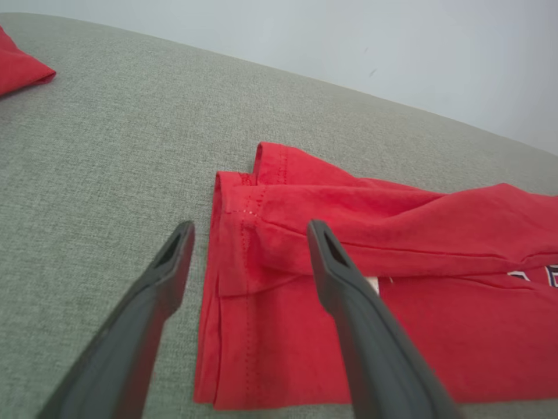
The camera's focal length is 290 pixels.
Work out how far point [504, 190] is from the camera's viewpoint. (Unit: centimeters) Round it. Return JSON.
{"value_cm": 21}
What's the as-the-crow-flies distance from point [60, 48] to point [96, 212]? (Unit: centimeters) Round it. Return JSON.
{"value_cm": 21}
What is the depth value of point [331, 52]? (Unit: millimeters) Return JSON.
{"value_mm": 545}
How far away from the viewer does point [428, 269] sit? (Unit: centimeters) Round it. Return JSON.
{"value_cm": 16}
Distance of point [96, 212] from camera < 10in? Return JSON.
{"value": true}
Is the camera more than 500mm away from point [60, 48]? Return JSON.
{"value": false}
